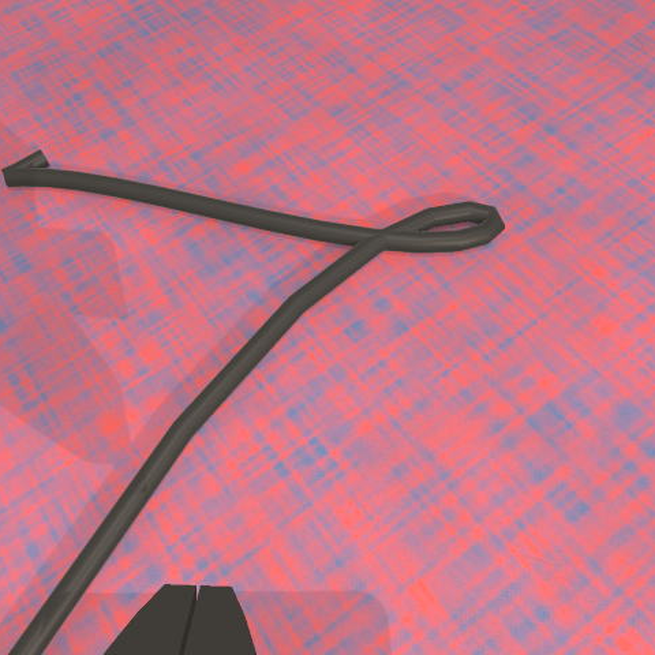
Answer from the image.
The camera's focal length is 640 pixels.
Q1. how far should the hand go to the side and up or down to be in front of the spot at (441, 128)
A1. 2.5 inches right, 3.9 inches up

Q2. Is the spot at (644, 70) to your left, gripper-wise?
A2. No

Q3. How far off are the gripper fingertips from the spot at (107, 149)?
A3. 5.8 inches

